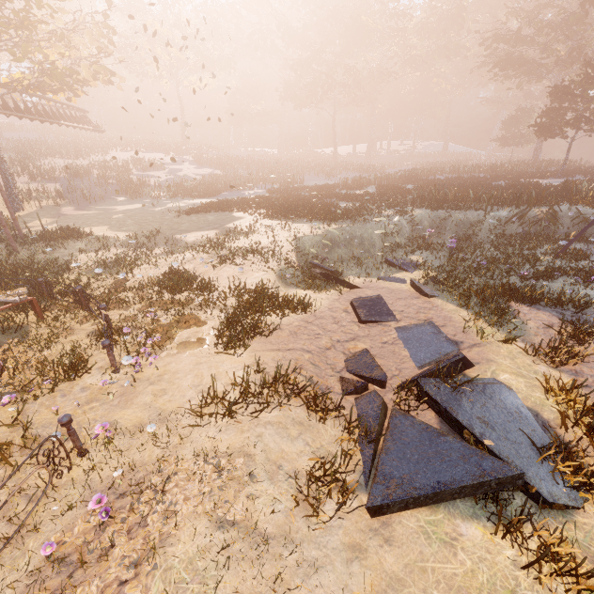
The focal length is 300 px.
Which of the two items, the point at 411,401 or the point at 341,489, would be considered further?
the point at 411,401

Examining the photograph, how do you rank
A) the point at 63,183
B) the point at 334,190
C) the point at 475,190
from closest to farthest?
the point at 475,190 → the point at 334,190 → the point at 63,183

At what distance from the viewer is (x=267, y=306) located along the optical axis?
8.51m

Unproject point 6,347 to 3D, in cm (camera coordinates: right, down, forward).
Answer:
(-700, 121, 726)

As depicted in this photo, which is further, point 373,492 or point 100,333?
point 100,333

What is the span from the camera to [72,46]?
20355 millimetres

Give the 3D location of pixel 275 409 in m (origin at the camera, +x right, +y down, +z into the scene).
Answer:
(-0.36, 1.91, 5.10)

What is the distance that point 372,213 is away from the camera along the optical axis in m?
15.2

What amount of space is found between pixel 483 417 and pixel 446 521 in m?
1.81

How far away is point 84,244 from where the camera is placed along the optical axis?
46.6 ft

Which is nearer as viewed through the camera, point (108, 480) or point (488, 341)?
point (108, 480)

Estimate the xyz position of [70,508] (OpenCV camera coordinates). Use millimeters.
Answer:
(-2771, 2599, 3688)

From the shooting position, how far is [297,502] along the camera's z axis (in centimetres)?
383

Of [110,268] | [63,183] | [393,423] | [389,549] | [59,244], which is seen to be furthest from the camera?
[63,183]

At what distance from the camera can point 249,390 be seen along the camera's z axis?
217 inches

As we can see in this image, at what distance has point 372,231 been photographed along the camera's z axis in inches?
531

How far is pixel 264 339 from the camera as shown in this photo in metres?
7.53

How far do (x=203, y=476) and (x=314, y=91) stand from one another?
178 ft

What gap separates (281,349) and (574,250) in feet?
40.7

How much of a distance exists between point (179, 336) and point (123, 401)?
213 centimetres

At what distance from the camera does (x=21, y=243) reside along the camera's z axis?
46.5ft

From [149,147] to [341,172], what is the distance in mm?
31554

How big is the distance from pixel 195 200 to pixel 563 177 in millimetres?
33532
